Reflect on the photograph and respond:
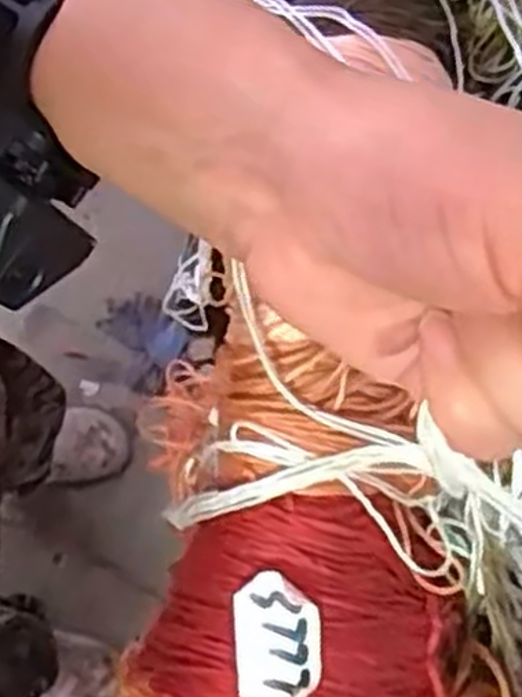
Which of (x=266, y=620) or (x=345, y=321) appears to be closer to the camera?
(x=345, y=321)

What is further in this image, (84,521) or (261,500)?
(84,521)

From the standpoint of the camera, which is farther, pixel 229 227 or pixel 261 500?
pixel 261 500

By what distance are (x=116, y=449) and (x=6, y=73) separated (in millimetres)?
1038

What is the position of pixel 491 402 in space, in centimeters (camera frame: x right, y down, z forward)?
(4.6, 1.0, 19.7)

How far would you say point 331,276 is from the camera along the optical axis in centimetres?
19.3

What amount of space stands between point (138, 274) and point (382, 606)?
1.121m

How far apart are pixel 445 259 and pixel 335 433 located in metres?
0.087

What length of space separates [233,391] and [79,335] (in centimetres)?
108.4

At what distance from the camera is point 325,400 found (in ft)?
0.829

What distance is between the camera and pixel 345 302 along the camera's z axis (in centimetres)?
19.6

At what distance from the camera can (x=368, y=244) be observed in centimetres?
18.0

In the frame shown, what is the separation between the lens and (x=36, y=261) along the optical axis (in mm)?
250

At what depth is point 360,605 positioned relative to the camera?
0.247m

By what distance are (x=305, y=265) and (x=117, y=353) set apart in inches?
44.54

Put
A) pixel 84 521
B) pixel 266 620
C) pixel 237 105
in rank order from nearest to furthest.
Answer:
pixel 237 105 → pixel 266 620 → pixel 84 521

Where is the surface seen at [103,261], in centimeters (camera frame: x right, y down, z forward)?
(-22.5, -12.6, 133.5)

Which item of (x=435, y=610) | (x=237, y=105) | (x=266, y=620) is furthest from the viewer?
(x=435, y=610)

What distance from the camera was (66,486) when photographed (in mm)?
1256

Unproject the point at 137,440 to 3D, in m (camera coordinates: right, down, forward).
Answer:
(-0.163, 0.115, 1.262)

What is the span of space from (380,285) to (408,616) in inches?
4.13

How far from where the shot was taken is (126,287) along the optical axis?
52.27 inches

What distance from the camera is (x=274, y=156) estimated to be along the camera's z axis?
0.186 m
